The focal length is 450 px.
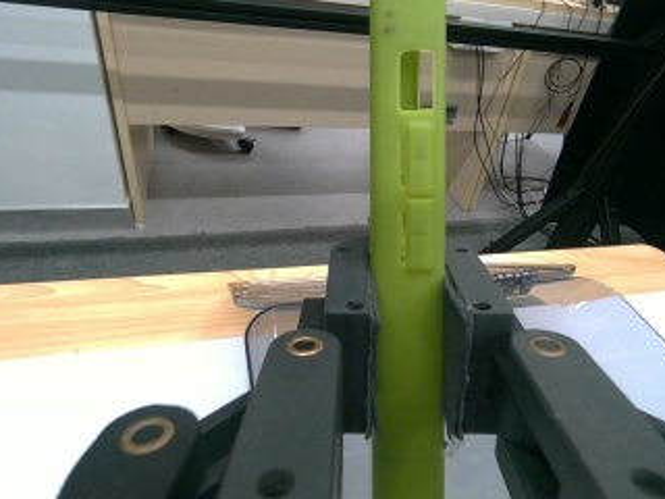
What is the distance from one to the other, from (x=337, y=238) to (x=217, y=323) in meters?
1.147

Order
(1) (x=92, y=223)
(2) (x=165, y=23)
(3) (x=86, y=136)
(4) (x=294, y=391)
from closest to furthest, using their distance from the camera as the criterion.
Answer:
(4) (x=294, y=391)
(2) (x=165, y=23)
(3) (x=86, y=136)
(1) (x=92, y=223)

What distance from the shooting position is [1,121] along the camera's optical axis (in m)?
1.151

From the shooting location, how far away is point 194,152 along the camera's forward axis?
183.9 centimetres

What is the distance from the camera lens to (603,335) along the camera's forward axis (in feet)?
1.243

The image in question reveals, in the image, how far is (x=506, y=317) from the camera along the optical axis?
0.245 ft

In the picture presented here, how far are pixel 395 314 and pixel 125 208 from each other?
1.470 metres

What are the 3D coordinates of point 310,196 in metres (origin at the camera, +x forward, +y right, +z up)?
(1.684, -0.079, 0.197)

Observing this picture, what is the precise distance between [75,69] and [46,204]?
0.425 m

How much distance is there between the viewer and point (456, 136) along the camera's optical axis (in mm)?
1646

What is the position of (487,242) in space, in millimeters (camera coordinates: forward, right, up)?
(1640, 574, 27)

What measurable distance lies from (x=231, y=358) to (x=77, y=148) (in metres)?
1.155

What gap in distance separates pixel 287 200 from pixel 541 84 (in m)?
0.943

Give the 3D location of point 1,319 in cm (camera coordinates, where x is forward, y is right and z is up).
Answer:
(35.2, -25.1, -5.3)

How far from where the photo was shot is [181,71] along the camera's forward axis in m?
1.198

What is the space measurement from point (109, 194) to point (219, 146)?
0.639 meters

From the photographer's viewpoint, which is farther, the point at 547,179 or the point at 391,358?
the point at 547,179

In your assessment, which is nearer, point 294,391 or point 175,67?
point 294,391

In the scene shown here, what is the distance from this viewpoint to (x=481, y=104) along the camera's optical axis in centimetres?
144.0

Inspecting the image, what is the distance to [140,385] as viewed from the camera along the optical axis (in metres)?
0.299

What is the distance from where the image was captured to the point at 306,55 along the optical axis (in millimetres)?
1230

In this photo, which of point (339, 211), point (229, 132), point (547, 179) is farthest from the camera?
point (547, 179)

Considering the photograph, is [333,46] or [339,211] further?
[339,211]
